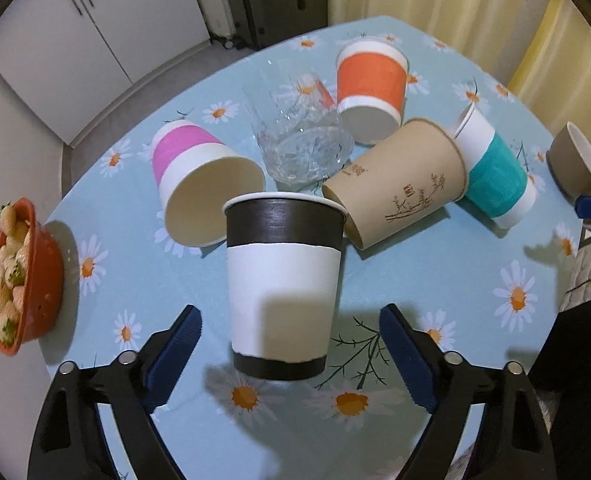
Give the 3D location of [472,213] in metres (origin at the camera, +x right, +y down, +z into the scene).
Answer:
(0.159, -0.024, 0.178)

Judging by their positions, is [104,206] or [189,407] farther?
[104,206]

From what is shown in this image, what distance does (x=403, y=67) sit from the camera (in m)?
0.167

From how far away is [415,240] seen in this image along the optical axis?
17.5 cm

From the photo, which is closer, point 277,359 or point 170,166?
point 277,359

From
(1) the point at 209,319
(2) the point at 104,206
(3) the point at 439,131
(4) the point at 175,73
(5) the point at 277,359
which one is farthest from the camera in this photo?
(4) the point at 175,73

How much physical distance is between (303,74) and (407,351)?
185 mm

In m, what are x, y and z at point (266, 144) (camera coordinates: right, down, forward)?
(-0.019, -0.063, 0.154)

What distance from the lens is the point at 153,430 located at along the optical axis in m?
0.040

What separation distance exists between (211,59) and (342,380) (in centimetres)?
141.9

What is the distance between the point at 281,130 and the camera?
151mm

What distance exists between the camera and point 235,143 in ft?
0.713

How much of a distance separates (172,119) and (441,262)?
1.034 ft

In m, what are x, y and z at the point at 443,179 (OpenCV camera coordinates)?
(0.091, -0.037, 0.129)

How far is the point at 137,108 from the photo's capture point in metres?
0.915

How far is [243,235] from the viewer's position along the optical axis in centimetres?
11.7

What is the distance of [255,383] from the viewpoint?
0.496 ft

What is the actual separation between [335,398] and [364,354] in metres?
0.038

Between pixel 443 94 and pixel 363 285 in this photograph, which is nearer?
pixel 363 285

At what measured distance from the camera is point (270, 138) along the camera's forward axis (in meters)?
0.152

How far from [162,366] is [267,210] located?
0.263 ft

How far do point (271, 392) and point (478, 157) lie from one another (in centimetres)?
22.3

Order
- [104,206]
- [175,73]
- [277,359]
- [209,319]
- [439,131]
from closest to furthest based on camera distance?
[277,359] → [439,131] → [209,319] → [104,206] → [175,73]
